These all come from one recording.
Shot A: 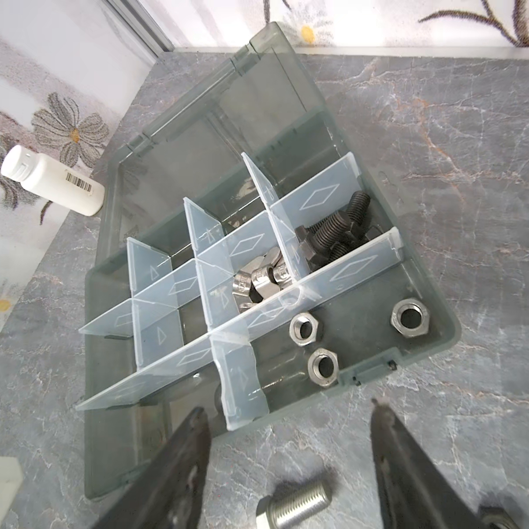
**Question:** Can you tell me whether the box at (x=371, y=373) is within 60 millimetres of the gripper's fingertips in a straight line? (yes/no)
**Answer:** No

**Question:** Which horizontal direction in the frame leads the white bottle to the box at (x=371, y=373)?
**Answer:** Right

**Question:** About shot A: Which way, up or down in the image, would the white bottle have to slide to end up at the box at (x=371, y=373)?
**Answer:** Down

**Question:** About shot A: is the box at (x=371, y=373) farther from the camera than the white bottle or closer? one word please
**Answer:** Closer

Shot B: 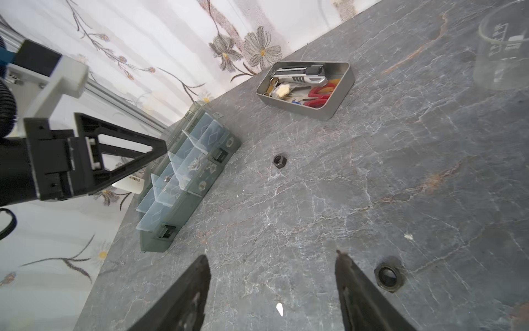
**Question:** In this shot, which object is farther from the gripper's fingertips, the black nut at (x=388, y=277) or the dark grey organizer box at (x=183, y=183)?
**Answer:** The dark grey organizer box

